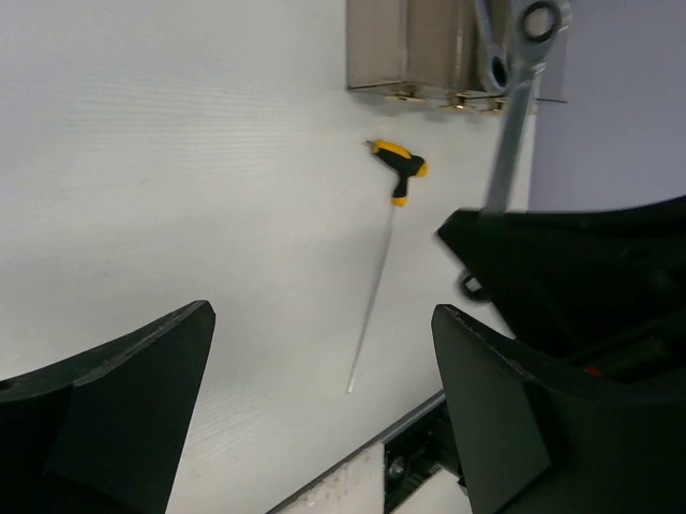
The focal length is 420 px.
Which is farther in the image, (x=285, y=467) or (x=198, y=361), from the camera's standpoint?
(x=285, y=467)

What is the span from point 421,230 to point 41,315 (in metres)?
0.356

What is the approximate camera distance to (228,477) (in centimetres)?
35.0

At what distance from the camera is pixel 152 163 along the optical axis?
0.260m

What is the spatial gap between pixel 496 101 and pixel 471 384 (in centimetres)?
41.6

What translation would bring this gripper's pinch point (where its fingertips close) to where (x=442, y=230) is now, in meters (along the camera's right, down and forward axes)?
(0.054, -0.033, 0.050)

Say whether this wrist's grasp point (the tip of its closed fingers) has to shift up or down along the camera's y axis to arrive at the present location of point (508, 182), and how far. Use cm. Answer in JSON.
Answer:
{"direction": "up", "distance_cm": 5.3}

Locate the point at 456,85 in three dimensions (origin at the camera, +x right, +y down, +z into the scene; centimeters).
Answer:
(10.0, -15.3, 35.6)

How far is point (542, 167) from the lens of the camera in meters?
0.662

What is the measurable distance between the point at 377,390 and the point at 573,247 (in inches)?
13.53

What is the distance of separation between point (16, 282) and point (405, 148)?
0.338 metres

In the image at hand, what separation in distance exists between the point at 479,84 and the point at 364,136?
0.115 meters

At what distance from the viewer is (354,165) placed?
1.244 feet

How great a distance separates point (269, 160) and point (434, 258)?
25.6 centimetres

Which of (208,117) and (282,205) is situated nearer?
(208,117)

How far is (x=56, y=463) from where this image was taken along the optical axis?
68 millimetres

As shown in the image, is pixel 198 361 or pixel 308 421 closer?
pixel 198 361

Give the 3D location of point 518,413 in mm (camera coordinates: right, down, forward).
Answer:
(36, 30, 83)

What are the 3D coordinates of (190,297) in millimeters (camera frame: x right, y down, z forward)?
(-105, 24, 295)

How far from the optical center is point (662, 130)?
1.793 feet

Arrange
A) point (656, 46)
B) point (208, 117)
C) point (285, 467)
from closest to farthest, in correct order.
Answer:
point (208, 117) < point (285, 467) < point (656, 46)

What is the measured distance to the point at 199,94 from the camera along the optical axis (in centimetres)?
27.2

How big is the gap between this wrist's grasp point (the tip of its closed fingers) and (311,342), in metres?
0.243

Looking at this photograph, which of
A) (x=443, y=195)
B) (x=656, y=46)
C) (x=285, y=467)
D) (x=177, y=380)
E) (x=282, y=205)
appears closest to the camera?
(x=177, y=380)

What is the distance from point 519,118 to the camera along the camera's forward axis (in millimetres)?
172

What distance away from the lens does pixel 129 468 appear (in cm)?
9.1

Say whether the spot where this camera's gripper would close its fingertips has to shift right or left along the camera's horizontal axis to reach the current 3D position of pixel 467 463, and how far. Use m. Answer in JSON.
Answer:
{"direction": "right", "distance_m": 0.041}
